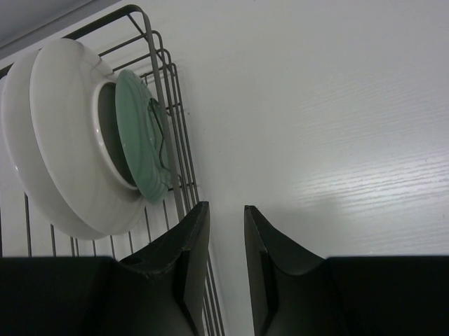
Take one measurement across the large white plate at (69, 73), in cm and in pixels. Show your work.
Physical span ≈ 17.8 cm
Edge pixels: (58, 39), (105, 233)
Apparent span = √((105 - 58)² + (233 - 39)²) = 200 px
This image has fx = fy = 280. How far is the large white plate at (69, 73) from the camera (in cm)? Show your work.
Depth = focal length · physical span / apparent span = 280 · 17.8 / 200 = 24.9 cm
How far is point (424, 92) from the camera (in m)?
0.29
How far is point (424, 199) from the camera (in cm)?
28.1
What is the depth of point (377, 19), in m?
0.32
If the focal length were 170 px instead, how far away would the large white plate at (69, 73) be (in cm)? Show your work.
Depth = focal length · physical span / apparent span = 170 · 17.8 / 200 = 15.1 cm
